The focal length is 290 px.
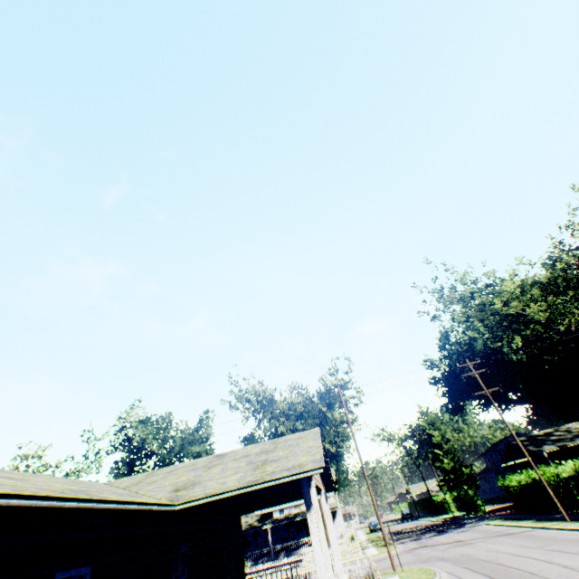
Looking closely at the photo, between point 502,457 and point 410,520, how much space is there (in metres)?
29.7

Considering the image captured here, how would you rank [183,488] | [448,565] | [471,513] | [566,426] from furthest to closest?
1. [471,513]
2. [566,426]
3. [448,565]
4. [183,488]

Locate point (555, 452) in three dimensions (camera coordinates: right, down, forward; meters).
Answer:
(34.94, 21.42, 37.97)

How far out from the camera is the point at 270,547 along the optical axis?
39.1 metres

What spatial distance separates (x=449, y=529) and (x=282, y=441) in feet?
102

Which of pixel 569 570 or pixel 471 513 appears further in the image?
pixel 471 513

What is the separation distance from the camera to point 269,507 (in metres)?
16.8

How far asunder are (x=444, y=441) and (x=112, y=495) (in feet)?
222

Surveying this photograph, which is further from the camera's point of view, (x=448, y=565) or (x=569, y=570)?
(x=448, y=565)

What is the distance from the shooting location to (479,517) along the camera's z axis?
110ft

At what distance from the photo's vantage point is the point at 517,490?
28.0m

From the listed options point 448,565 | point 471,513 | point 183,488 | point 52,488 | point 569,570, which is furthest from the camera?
point 471,513

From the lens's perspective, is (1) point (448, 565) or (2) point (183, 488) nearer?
(2) point (183, 488)

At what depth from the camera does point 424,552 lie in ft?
72.2

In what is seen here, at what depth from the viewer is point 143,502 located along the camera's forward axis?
6.83m

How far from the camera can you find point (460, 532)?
27.1 m

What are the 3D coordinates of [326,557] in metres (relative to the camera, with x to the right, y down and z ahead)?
(1.17, 8.56, 9.24)

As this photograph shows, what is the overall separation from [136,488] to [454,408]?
81.5 m

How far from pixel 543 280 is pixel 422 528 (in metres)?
35.1

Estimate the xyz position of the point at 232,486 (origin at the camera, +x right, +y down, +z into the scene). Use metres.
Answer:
(-1.63, 5.69, 8.37)

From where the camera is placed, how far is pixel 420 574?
1579 centimetres

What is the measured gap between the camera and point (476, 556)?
16.8 metres

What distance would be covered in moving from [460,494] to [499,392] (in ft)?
89.6
